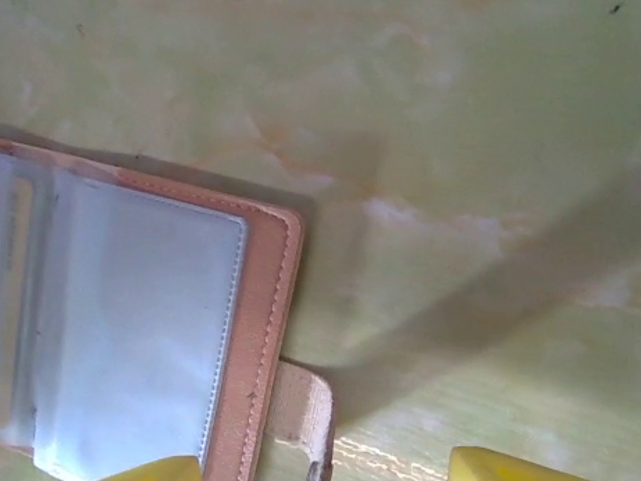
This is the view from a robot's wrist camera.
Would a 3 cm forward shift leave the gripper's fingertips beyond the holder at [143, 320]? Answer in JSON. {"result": false}
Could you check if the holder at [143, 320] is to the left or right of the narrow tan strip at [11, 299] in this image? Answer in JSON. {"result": "right"}
